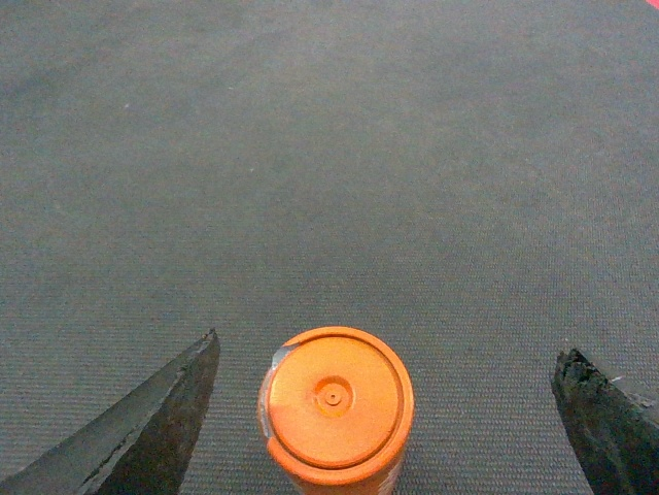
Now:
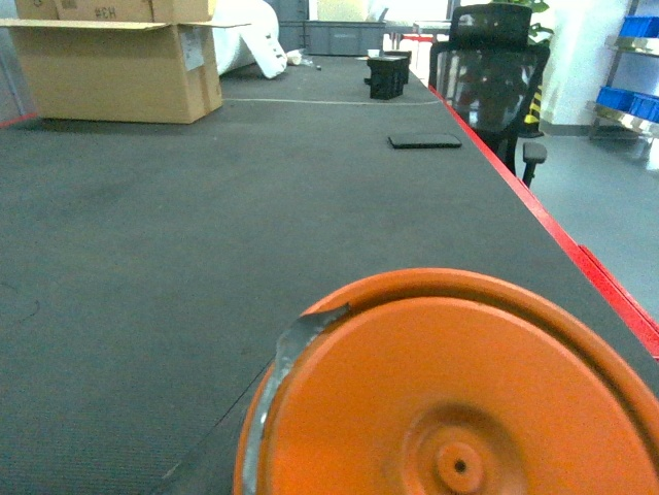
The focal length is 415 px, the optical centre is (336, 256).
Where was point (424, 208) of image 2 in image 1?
[567, 84]
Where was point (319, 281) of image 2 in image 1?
[442, 247]
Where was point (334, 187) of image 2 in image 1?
[403, 54]
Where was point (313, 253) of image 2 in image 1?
[410, 183]
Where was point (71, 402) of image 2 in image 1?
out of view
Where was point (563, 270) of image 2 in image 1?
out of view
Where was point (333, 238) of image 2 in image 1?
[435, 151]
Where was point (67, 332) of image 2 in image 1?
out of view
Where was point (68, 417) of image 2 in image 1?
out of view
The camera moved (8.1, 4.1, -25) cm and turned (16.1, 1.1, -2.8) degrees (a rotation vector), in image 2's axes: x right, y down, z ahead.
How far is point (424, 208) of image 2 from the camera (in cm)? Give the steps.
Same point in image 1: (567, 84)
Lens distortion: small
Without the rotation = (567, 84) rotated by (-16.1, -1.1, 2.8) degrees = (546, 220)
Parallax in x = 546 − 424 = 122 px
Pixels from centre = 546 − 336 = 210 px
Depth = (focal length × move right − pixels from centre × move ahead) ÷ parallax = (415 × 8.1 − 210 × (-25)) ÷ 122 = (3361.5 − (-5250)) ÷ 122 = 8611.5 ÷ 122 = 70.6 cm
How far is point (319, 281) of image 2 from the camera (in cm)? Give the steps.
Same point in image 1: (442, 247)
Lens distortion: small
Without the rotation = (442, 247) rotated by (-16.1, -1.1, 2.8) degrees = (435, 371)
Parallax in x = 435 − 319 = 116 px
Pixels from centre = 435 − 336 = 99 px
Depth = (focal length × move right − pixels from centre × move ahead) ÷ parallax = (415 × 8.1 − 99 × (-25)) ÷ 116 = (3361.5 − (-2475)) ÷ 116 = 5836.5 ÷ 116 = 50.3 cm
